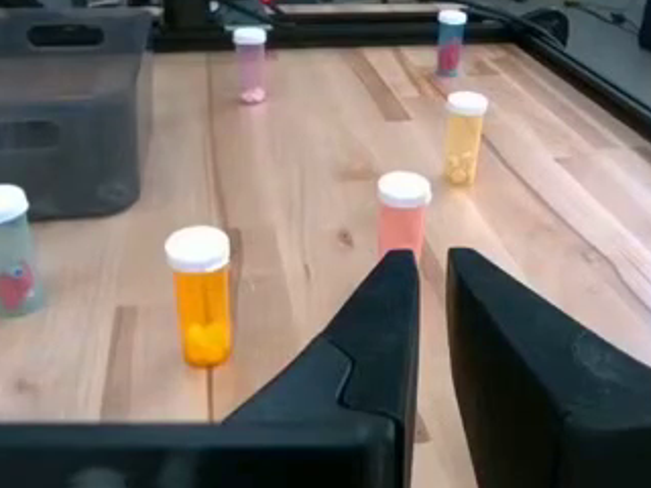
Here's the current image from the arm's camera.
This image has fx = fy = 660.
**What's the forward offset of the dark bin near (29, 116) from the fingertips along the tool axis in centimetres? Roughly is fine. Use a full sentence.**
Along the tool axis, the dark bin near (29, 116) sits beyond the tool tip by 25 centimeters.

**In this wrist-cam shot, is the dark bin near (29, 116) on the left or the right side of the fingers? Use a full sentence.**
Measured against the claw, the dark bin near (29, 116) lies left.

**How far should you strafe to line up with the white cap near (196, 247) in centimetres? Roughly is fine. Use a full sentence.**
To line the gripper up with the white cap near (196, 247), it needs to move 9 centimeters to the left.

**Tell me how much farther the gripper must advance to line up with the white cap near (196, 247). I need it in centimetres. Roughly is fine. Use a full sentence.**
Looking down the gripper's axis, the fingertips are behind the white cap near (196, 247) by 15 centimeters.

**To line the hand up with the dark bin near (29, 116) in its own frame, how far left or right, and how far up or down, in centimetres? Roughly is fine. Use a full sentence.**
The in-plane displacement from the gripper axis to the dark bin near (29, 116) amounts to 20 centimeters to the left and 4 centimeters down.

